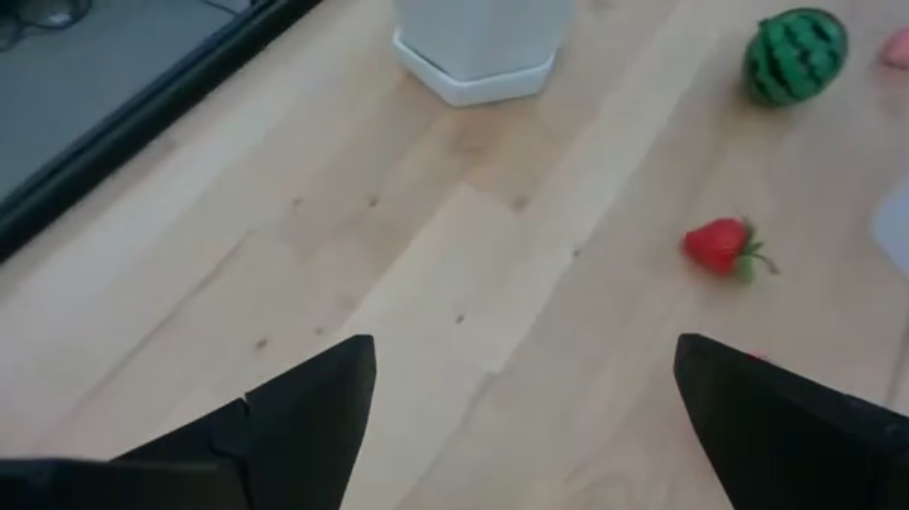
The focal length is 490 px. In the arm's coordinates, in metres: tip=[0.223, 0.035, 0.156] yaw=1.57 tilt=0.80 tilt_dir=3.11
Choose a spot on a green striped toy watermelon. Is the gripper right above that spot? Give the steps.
Green striped toy watermelon: pixel (798, 50)
Spot straight below the gripper: (495, 448)
Offset right in the picture ≈ 0.205 m
Offset up in the picture ≈ 0.249 m
Picture right, in the arm's axes = (cos(yaw), sin(yaw)) = (cos(1.57), sin(1.57)) = (0.001, 1.000)
Picture up, in the arm's axes = (-sin(yaw), cos(yaw)) = (-1.000, 0.001)
Move = offset right × picture right + offset up × picture up = 0.205 × (0.001, 1.000) + 0.249 × (-1.000, 0.001) = (-0.249, 0.205) m
Target = tip + move = (0.223, 0.035) + (-0.249, 0.205) = (-0.026, 0.240) m
Distance to move = √((-0.249)² + 0.205²) = 0.323 m
Lined up (within 0.02 m)? 0.323 ≥ 0.02, so no
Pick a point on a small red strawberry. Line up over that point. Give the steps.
Small red strawberry: pixel (720, 245)
Spot straight below the gripper: (495, 448)
Offset right in the picture ≈ 0.135 m
Offset up in the picture ≈ 0.113 m
Picture right, in the arm's axes = (cos(yaw), sin(yaw)) = (cos(1.57), sin(1.57)) = (0.001, 1.000)
Picture up, in the arm's axes = (-sin(yaw), cos(yaw)) = (-1.000, 0.001)
Move = offset right × picture right + offset up × picture up = 0.135 × (0.001, 1.000) + 0.113 × (-1.000, 0.001) = (-0.113, 0.135) m
Target = tip + move = (0.223, 0.035) + (-0.113, 0.135) = (0.110, 0.170) m
Distance to move = √((-0.113)² + 0.135²) = 0.176 m
Lined up before moving (within 0.02 m)? 0.176 ≥ 0.02, so no
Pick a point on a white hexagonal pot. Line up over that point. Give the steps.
White hexagonal pot: pixel (476, 45)
Spot straight below the gripper: (495, 448)
Offset right in the picture ≈ -0.013 m
Offset up in the picture ≈ 0.241 m
Picture right, in the arm's axes = (cos(yaw), sin(yaw)) = (cos(1.57), sin(1.57)) = (0.001, 1.000)
Picture up, in the arm's axes = (-sin(yaw), cos(yaw)) = (-1.000, 0.001)
Move = offset right × picture right + offset up × picture up = -0.013 × (0.001, 1.000) + 0.241 × (-1.000, 0.001) = (-0.241, -0.013) m
Target = tip + move = (0.223, 0.035) + (-0.241, -0.013) = (-0.018, 0.022) m
Distance to move = √((-0.241)² + (-0.013)²) = 0.241 m
Lined up before moving (within 0.02 m)? 0.241 ≥ 0.02, so no
